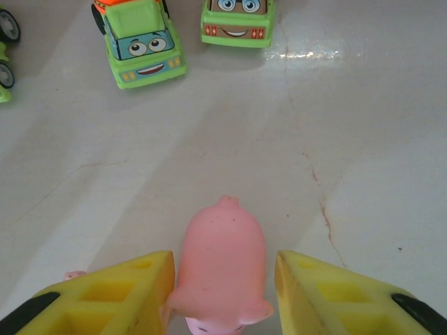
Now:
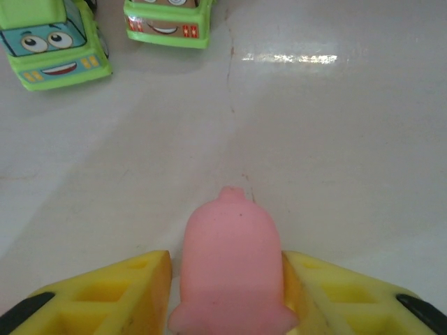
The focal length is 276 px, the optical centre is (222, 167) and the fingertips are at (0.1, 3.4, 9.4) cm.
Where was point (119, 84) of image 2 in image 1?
[192, 81]
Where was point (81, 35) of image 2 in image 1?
[171, 40]
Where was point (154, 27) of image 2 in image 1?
[227, 31]
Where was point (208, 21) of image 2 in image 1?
[272, 25]
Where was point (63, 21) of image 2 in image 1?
[163, 30]
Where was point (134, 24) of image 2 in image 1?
[210, 30]
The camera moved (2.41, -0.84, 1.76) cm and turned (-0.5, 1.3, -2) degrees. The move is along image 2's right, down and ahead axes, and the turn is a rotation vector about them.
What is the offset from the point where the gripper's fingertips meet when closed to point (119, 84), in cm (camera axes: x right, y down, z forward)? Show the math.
Match in image 1: (192, 81)
Lens distortion: small
Without the rotation = (192, 81) rotated by (0.5, -1.3, 2) degrees = (189, 77)
Disparity in x = 189 - 119 = 70 px
Pixels from centre = 189 - 222 = -33 px
Depth = (focal length × move right - pixels from centre × move ahead) / disparity = (276 × 2.41 - (-33) × 1.76) / 70 = (665.16 - (-58.08)) / 70 = 723.24 / 70 = 10.3 cm
Right of the camera = (x - centre x) × depth / focal length = (119 - 222) × 10.3 / 276 = -3.8 cm
Down from the camera = (y - centre y) × depth / focal length = (84 - 167) × 10.3 / 276 = -3.1 cm
From the fingertips = (right, down, depth) - fingertips = (-3.8, -3.1, 10.3) - (0.1, 3.4, 9.4) = (-3.9, -6.5, 0.9) cm
Between the fingers? no
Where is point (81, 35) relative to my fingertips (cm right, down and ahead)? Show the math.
Match in image 1: (171, 40)
Lens distortion: small
Without the rotation = (171, 40) rotated by (0.5, -1.3, 2) degrees = (169, 35)
Disparity in x = 169 - 81 = 88 px
Pixels from centre = 169 - 222 = -53 px
Depth = (focal length × move right - pixels from centre × move ahead) / disparity = (276 × 2.41 - (-53) × 1.76) / 88 = (665.16 - (-93.28)) / 88 = 758.44 / 88 = 8.6 cm
Right of the camera = (x - centre x) × depth / focal length = (81 - 222) × 8.6 / 276 = -4.4 cm
Down from the camera = (y - centre y) × depth / focal length = (35 - 167) × 8.6 / 276 = -4.1 cm
From the fingertips = (right, down, depth) - fingertips = (-4.4, -4.1, 8.6) - (0.1, 3.4, 9.4) = (-4.5, -7.5, -0.8) cm
Between the fingers? no
